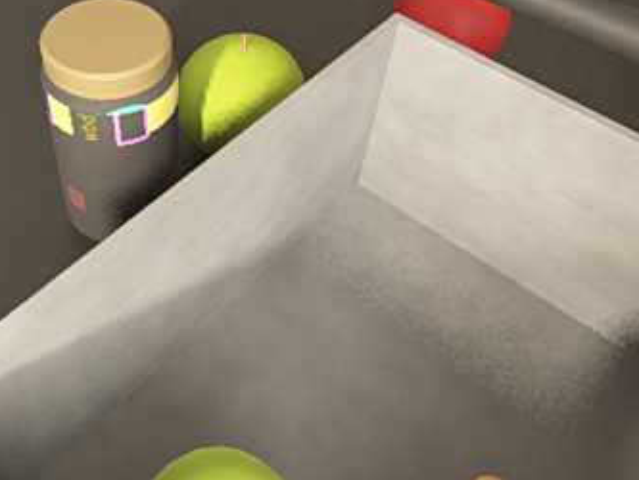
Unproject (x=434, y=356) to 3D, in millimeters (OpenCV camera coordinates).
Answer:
(58, 60, 401)

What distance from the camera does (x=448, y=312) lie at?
0.42m

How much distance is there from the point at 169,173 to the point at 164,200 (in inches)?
4.32

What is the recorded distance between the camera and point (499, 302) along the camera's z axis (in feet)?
1.40

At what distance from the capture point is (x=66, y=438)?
0.33 meters

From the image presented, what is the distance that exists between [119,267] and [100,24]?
13.1cm

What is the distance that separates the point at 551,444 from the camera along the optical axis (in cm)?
38.0

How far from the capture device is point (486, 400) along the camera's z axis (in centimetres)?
38.9

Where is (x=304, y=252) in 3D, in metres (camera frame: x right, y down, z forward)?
(-0.009, 0.007, 0.431)

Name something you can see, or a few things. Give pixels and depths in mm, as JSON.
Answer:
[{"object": "jar", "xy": [110, 110], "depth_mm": 337}]

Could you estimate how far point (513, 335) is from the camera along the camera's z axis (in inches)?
16.37

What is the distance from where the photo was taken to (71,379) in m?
0.30

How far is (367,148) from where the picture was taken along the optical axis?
0.45 metres
